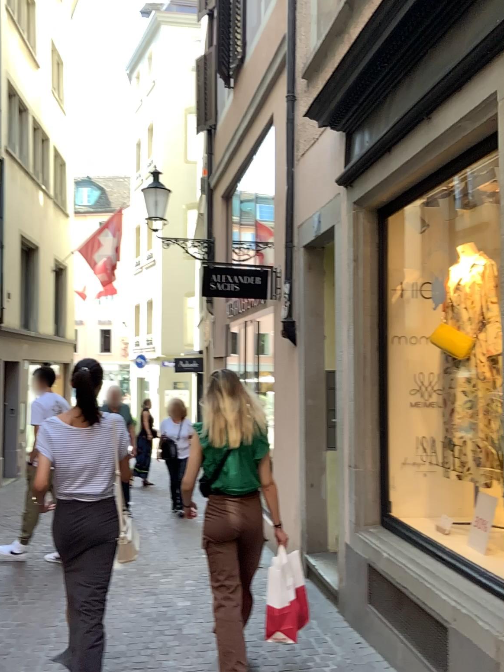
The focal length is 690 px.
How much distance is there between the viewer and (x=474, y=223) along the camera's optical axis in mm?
4024

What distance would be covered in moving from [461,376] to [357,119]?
1616 millimetres

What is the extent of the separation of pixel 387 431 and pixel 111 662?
7.16 feet

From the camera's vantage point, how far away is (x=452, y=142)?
10.3 feet

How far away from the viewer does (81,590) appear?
332 cm

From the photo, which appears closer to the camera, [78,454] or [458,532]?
[78,454]

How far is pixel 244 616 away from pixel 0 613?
193 cm

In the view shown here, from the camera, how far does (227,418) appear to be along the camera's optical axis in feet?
11.5

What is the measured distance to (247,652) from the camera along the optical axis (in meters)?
3.95

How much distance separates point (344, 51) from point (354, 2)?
24 cm

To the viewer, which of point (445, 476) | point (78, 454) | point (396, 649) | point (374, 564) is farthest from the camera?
point (445, 476)

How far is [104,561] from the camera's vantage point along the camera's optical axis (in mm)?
3321

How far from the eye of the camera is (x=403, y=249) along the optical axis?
177 inches

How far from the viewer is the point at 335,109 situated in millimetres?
4183

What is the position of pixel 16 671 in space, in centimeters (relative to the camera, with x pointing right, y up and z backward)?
(-127, -181, -370)

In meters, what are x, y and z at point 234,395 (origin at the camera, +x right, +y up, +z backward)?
(-0.09, -0.31, -3.56)

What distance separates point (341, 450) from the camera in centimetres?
452

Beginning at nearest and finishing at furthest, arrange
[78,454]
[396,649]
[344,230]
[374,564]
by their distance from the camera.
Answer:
[78,454] → [396,649] → [374,564] → [344,230]

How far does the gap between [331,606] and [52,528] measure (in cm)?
220

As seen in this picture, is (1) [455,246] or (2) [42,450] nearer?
(2) [42,450]

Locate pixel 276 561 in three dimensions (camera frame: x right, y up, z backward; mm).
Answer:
(135, -1228, -3740)

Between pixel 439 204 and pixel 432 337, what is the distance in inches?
32.8
